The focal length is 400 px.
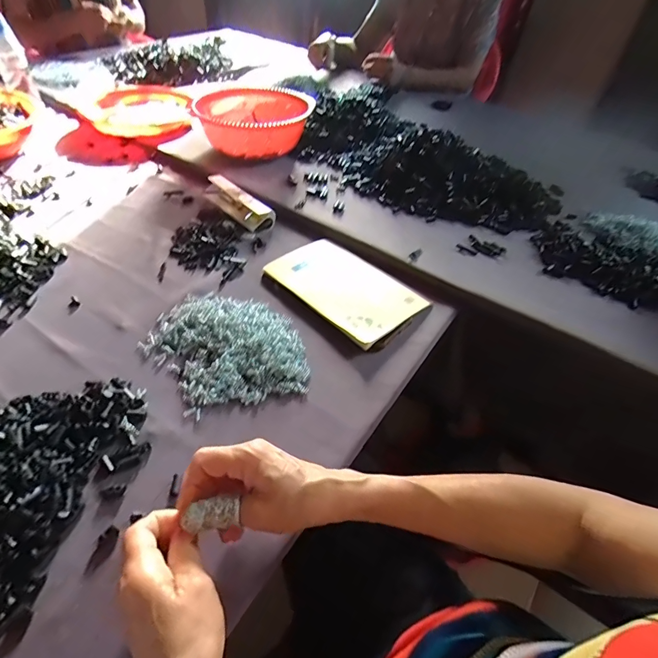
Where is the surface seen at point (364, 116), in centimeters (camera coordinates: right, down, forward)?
(8.5, -50.9, 95.3)

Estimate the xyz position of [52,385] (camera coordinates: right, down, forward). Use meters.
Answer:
(-0.303, 0.062, 0.436)

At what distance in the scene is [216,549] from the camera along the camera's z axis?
12.95 inches

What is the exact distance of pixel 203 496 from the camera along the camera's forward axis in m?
0.30

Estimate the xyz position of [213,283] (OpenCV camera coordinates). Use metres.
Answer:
(-0.165, -0.065, 0.569)

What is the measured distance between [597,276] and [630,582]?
455mm

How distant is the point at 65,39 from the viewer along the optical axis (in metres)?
1.41

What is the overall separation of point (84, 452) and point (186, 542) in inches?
6.38

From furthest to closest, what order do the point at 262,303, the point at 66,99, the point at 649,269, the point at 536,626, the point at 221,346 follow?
the point at 66,99 > the point at 649,269 > the point at 262,303 > the point at 221,346 > the point at 536,626

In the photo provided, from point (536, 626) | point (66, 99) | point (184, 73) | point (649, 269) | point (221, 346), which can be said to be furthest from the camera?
point (184, 73)

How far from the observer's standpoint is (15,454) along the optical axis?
0.35m

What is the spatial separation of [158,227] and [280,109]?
1.449 feet

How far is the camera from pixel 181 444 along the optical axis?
39.7 cm

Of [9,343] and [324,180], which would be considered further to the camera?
[324,180]

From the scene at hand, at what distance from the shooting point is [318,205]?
71.4 cm

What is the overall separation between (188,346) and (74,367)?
0.13m

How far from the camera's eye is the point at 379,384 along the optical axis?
0.47 metres

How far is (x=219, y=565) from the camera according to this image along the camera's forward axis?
320mm

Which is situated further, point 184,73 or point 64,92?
point 184,73

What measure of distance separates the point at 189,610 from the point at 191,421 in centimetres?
19.9

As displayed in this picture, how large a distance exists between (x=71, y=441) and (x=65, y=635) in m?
0.15

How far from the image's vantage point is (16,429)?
37.5cm
